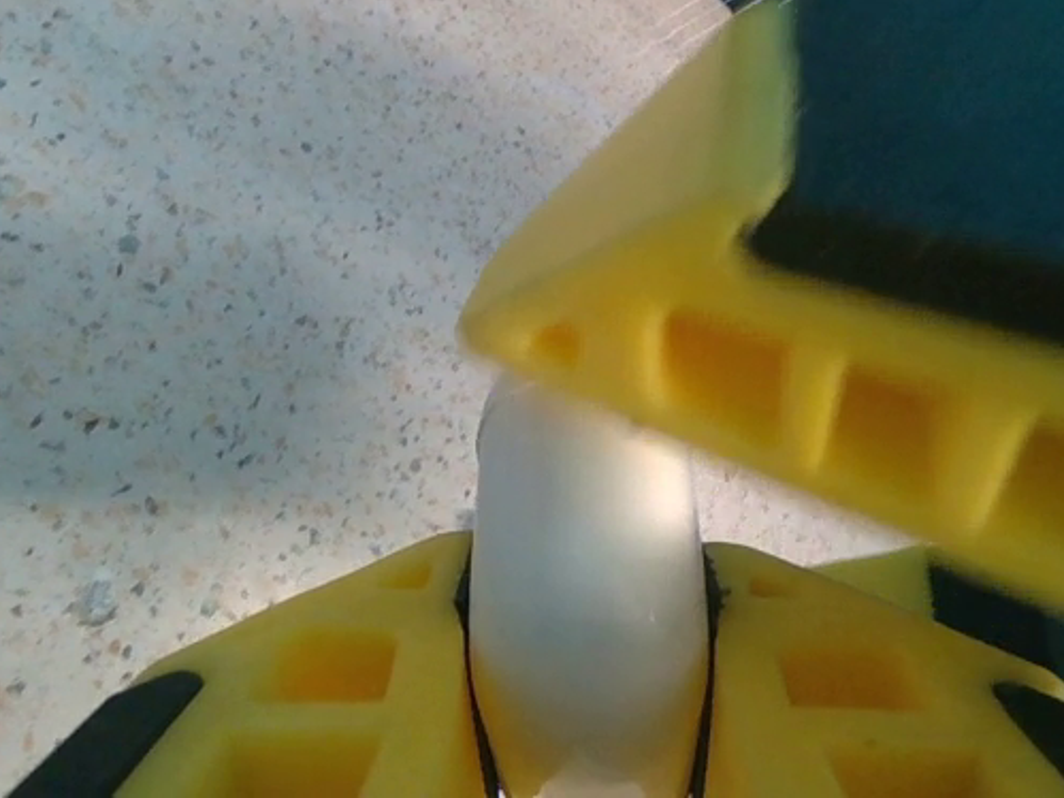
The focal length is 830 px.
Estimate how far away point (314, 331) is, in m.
0.20
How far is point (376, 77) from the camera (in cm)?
26.0
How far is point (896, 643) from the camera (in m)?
0.07
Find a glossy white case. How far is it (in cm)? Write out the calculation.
Pixel: (585, 609)
Edge pixels: (470, 588), (706, 588)
Apparent size = 706 - 470 = 236 px
Physical size ≈ 2.0 cm
Depth = focal length · physical size / apparent size = 830 · 2.0 / 236 = 7.0 cm
